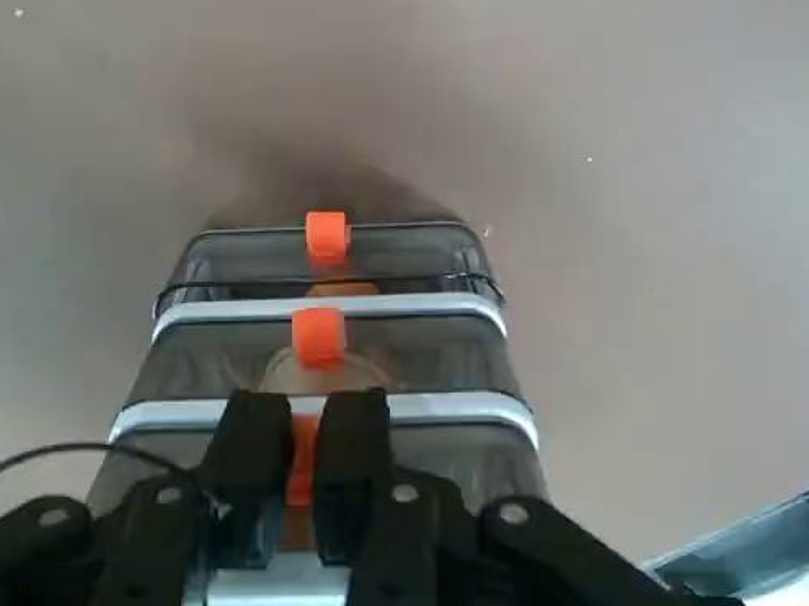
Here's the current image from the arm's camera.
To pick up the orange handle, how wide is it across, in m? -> 0.017 m.
